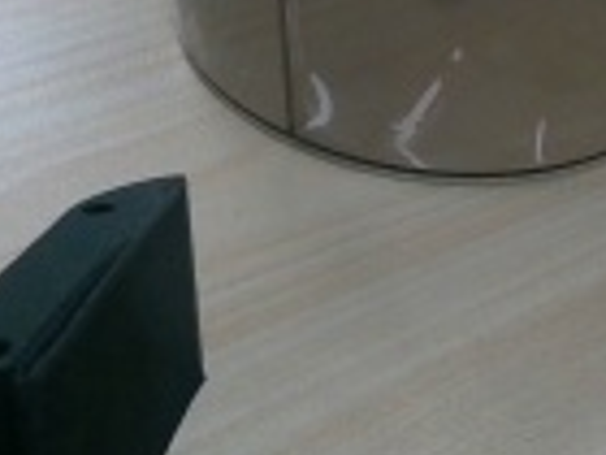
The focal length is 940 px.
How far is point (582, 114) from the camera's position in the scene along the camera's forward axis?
0.651 ft

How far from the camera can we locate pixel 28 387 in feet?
0.230

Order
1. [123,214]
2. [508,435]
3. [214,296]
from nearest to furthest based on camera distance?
[123,214]
[508,435]
[214,296]

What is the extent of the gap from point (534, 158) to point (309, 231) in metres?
0.052

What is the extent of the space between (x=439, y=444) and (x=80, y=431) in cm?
10.0

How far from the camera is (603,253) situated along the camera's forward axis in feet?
0.637

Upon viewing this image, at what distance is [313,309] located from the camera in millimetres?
186

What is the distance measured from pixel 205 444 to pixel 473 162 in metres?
0.083

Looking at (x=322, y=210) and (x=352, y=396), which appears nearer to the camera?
(x=352, y=396)

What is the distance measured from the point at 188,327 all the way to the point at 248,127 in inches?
4.84

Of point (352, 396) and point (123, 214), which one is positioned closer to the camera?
point (123, 214)

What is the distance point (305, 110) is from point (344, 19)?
0.027 m

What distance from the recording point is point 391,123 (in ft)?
0.655

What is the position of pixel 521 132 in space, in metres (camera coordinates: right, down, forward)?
(0.047, -0.021, 0.198)

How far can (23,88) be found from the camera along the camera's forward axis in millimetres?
229

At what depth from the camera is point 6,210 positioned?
8.04 inches

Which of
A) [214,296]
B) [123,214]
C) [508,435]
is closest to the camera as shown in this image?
[123,214]

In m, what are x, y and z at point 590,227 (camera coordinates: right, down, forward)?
(0.063, 0.000, 0.199)

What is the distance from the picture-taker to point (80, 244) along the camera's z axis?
8.8 centimetres

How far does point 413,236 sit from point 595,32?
0.057 meters

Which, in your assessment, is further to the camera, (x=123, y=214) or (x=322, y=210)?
(x=322, y=210)

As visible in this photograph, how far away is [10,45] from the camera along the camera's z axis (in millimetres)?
241

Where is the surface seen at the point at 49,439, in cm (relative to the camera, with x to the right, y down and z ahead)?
(-1.8, 1.5, 7.3)
